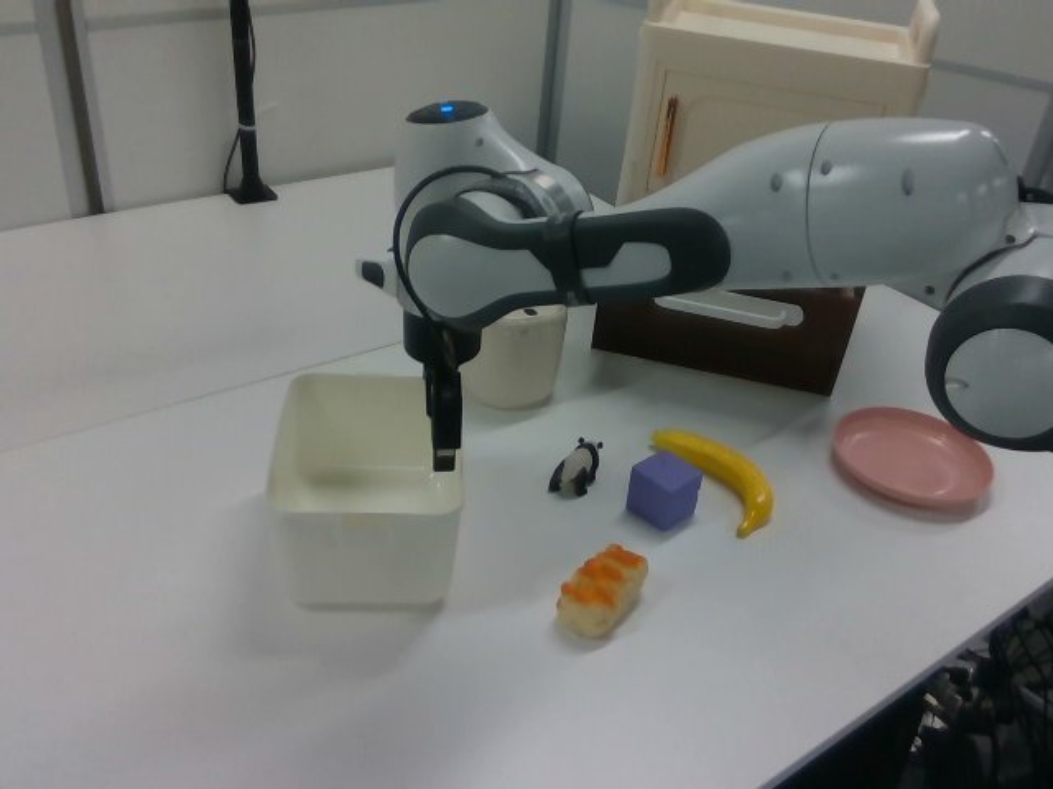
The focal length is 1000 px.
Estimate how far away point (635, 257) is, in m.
0.67
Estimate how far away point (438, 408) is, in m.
0.92
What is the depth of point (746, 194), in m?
0.65
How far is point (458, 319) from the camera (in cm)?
76.1
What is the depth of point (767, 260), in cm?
66.3
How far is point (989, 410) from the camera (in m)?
0.57
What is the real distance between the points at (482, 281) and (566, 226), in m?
0.08
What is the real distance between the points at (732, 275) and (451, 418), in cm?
34.3
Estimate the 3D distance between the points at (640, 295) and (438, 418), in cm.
29.7
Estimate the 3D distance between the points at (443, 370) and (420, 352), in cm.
2.7
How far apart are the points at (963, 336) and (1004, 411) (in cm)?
4.8
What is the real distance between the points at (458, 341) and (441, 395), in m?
0.05
